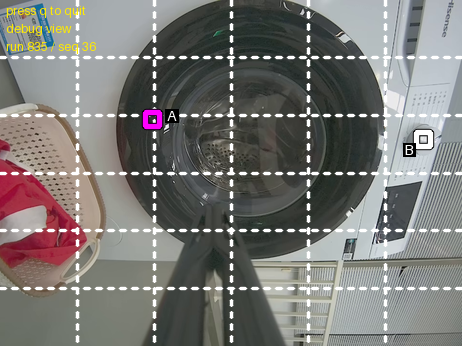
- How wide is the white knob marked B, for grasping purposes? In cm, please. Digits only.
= 5.1
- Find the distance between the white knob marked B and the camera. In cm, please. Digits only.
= 38.1
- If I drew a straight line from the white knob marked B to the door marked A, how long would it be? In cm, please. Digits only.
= 46.1
